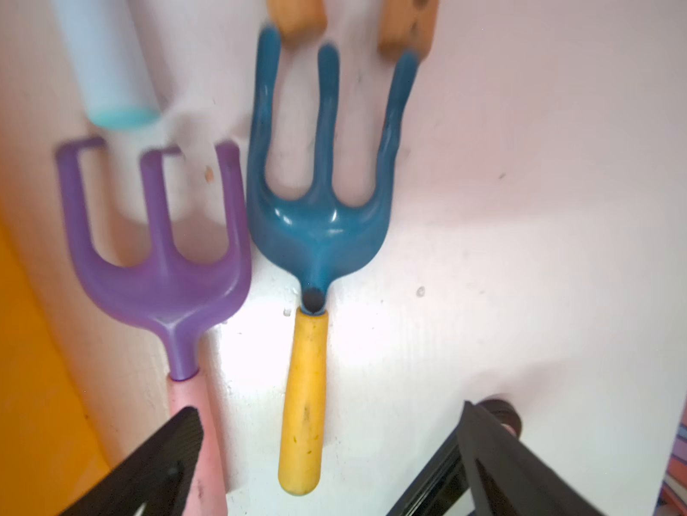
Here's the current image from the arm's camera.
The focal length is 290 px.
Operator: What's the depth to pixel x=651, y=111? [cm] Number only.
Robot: 16.4
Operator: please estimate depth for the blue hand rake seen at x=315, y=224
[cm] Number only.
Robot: 12.9
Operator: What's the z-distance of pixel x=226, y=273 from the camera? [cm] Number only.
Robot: 12.5
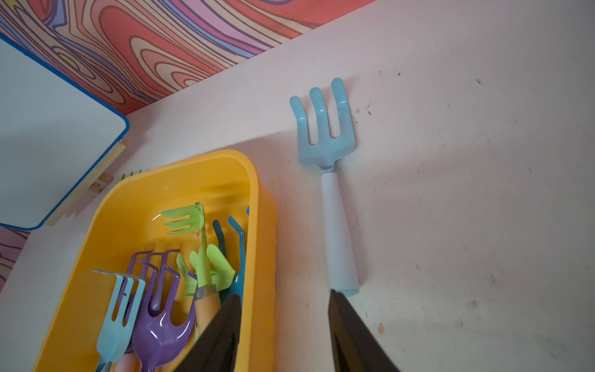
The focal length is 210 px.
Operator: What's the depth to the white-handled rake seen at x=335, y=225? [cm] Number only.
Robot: 18.8
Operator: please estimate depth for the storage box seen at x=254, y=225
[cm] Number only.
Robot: 16.8
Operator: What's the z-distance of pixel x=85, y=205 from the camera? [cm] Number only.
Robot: 42.4
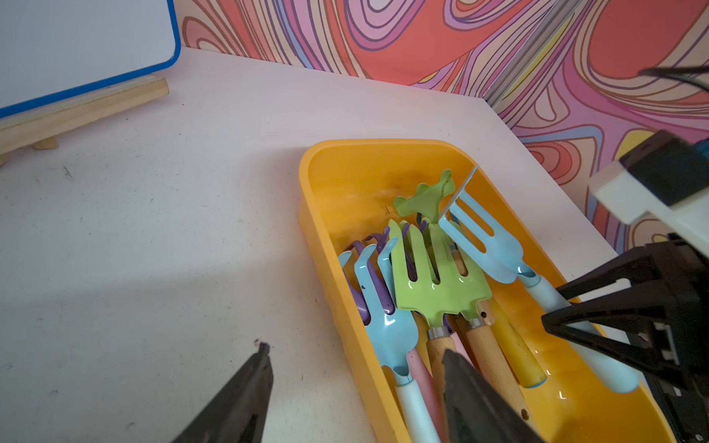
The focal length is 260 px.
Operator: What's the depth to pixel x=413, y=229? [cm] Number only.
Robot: 27.0
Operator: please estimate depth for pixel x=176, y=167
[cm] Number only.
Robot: 24.8
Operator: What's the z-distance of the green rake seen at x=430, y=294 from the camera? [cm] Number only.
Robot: 24.2
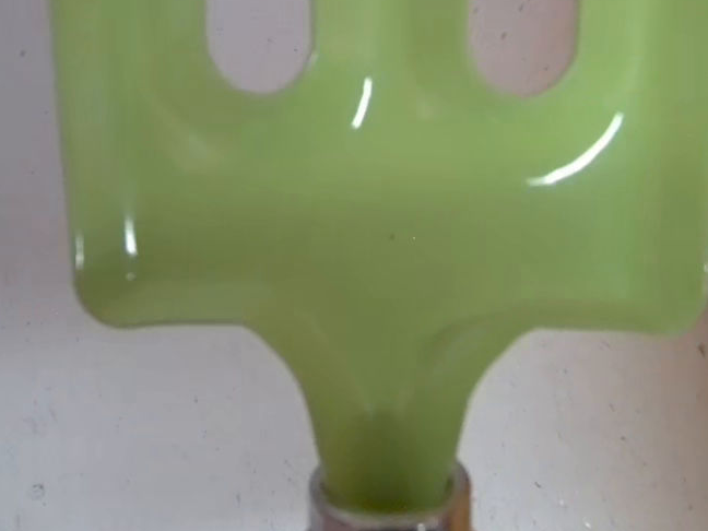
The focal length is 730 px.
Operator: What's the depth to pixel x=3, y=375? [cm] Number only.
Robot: 18.4
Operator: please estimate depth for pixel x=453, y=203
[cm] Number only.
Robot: 7.7
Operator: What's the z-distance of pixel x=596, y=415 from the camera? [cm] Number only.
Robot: 17.6
